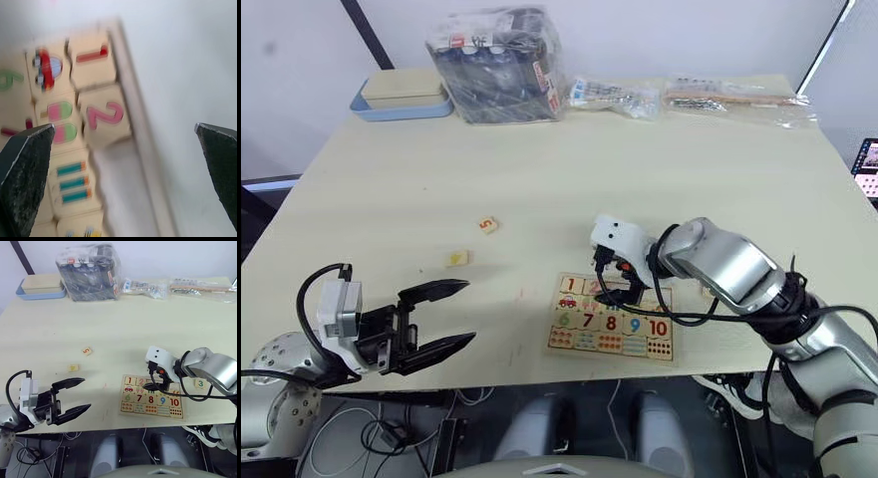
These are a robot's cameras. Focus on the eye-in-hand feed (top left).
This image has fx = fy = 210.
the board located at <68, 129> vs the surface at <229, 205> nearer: The surface at <229, 205>.
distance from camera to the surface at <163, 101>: 5.2 inches.
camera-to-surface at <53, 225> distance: 4.6 inches.
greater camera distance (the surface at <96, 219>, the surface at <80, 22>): The surface at <80, 22>.
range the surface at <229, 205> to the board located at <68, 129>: 3.5 inches.
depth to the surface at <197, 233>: 4.8 inches.
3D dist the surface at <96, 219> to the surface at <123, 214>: 0.6 inches.
